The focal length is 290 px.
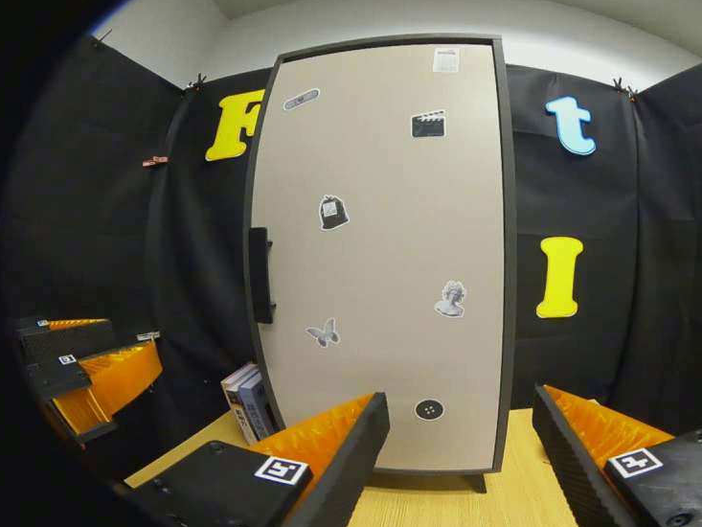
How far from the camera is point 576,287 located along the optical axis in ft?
2.21

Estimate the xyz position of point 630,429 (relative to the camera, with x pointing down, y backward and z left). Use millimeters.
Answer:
(75, -49, -95)

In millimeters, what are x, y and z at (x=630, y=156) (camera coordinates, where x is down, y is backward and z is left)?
(-422, -521, -833)

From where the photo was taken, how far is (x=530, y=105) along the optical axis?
0.64 meters

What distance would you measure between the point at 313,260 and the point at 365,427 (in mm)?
229

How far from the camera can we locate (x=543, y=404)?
9.7 cm

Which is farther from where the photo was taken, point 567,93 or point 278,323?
point 567,93

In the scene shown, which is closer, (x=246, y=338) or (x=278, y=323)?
(x=278, y=323)

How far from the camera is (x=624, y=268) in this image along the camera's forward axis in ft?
1.97

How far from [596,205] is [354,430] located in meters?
0.93

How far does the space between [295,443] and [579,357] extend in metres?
1.00

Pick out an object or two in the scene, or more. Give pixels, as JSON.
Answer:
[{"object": "table", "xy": [449, 526]}, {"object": "cabinet", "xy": [386, 257]}]

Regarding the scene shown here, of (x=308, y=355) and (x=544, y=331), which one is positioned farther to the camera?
(x=544, y=331)

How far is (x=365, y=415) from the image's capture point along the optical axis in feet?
0.39

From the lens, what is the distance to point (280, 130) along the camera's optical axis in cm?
32.6

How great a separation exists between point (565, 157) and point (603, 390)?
37.24 inches

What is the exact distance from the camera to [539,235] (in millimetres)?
699

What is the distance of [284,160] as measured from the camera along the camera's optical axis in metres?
0.33
